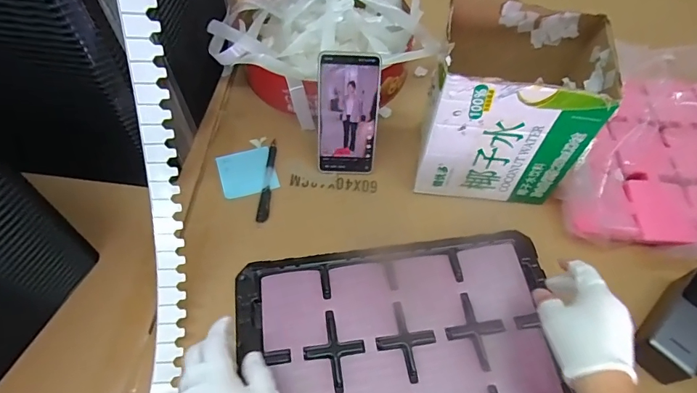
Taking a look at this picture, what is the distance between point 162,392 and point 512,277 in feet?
1.36

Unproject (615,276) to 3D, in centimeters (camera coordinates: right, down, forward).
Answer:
(35.5, 10.6, 57.5)

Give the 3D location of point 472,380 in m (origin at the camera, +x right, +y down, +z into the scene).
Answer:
(0.135, 0.200, 0.471)

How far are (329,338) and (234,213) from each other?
207mm

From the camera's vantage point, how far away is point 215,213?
1.861 feet

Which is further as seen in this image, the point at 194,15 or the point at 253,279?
the point at 194,15

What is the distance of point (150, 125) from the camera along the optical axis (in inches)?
16.33

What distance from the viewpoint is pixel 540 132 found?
1.579 feet

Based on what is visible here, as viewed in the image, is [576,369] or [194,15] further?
[194,15]

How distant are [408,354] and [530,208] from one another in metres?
0.26

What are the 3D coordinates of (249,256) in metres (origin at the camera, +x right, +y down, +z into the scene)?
(-0.124, 0.076, 0.544)

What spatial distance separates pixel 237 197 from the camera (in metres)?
0.58

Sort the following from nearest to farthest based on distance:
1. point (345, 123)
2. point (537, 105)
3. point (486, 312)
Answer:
1. point (537, 105)
2. point (486, 312)
3. point (345, 123)

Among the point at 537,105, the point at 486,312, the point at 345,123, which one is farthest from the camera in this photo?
the point at 345,123

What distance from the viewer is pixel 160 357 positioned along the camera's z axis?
46.5 centimetres

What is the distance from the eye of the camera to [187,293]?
0.49 m

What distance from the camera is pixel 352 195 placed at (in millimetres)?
602

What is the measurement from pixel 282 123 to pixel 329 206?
0.525ft

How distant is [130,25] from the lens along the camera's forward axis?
0.36 metres

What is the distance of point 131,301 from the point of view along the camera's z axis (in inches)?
19.87

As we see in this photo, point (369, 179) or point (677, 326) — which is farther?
point (369, 179)

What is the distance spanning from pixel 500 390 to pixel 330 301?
20.9 cm

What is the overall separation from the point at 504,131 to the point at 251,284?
34.0 cm
